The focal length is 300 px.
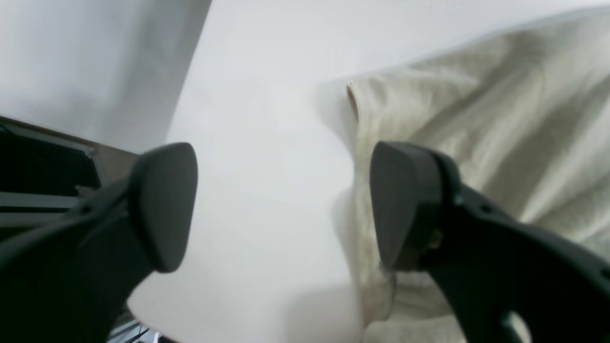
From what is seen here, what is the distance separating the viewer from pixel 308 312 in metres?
0.249

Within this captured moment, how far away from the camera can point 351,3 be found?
281 mm

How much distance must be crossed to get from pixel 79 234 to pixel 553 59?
0.315m

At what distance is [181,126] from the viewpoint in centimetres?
27.8

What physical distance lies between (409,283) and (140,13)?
0.492m

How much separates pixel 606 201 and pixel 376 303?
17.8cm

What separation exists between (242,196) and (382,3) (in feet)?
0.705

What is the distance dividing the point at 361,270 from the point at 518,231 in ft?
0.642

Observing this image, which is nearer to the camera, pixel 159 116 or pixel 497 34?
pixel 497 34

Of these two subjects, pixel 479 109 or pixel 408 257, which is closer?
pixel 408 257

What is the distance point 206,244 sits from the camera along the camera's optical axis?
10.51 inches

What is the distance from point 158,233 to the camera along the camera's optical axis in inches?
3.25

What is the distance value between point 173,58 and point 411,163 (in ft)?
1.515

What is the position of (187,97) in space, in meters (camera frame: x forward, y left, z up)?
(0.281, 0.111, 0.070)

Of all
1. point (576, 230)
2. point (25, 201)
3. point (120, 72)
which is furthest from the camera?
point (25, 201)

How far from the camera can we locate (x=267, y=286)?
0.257 m

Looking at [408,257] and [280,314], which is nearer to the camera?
[408,257]

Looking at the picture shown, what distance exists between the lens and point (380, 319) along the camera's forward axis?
236 millimetres

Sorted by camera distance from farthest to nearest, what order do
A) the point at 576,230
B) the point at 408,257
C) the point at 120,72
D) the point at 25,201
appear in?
the point at 25,201 → the point at 120,72 → the point at 576,230 → the point at 408,257

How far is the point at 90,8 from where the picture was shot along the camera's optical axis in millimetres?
374

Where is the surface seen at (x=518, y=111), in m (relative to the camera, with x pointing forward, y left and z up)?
(0.240, -0.164, 0.046)

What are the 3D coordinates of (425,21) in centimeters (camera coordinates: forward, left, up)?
(26.8, -10.3, 13.0)

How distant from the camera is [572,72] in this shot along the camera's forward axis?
23.5 cm
